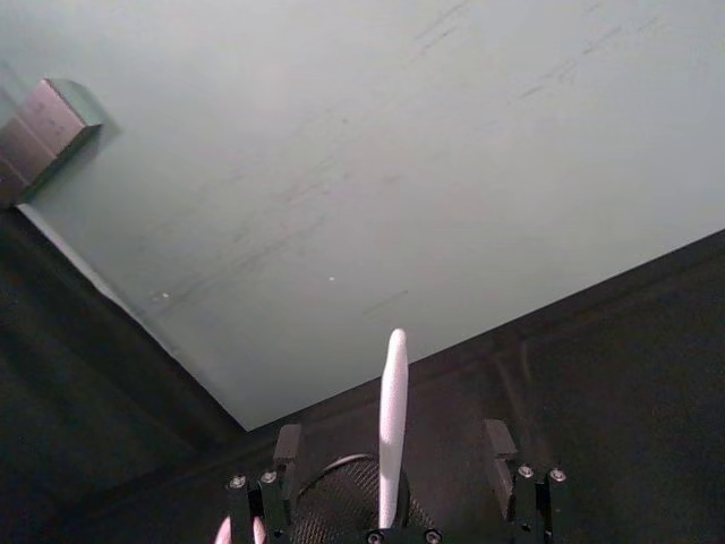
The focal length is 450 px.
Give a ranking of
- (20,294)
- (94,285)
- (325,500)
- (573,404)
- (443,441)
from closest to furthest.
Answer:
(325,500)
(573,404)
(443,441)
(20,294)
(94,285)

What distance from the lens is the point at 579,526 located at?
0.258m

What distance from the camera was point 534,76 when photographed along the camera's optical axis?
0.622 m

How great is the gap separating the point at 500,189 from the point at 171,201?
56.8 cm

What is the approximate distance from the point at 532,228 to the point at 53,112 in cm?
79.5

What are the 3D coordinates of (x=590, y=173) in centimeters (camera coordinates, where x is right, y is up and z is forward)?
(34.5, 14.9, 66.8)

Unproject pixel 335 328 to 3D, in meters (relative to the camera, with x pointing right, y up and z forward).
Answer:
(-0.050, -0.107, 0.867)

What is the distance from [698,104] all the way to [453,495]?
62.4 centimetres

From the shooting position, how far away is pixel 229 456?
564 mm

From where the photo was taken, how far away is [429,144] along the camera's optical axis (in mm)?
685

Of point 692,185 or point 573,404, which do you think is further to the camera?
point 692,185

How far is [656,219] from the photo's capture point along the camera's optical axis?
2.243ft

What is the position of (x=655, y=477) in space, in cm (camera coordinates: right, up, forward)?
(17.0, -11.9, 25.6)

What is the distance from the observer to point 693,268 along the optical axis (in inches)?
14.07

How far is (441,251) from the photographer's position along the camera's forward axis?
761mm

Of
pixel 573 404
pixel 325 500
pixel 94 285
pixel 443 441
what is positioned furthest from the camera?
pixel 94 285

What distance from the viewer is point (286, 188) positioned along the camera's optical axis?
0.754 m

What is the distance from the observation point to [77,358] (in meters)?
0.860

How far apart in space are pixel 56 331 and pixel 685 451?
967 millimetres

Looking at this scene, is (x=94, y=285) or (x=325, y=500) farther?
(x=94, y=285)

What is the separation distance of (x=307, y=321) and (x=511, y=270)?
389 mm

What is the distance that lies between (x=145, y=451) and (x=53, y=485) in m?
0.159

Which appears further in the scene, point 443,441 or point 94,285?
point 94,285
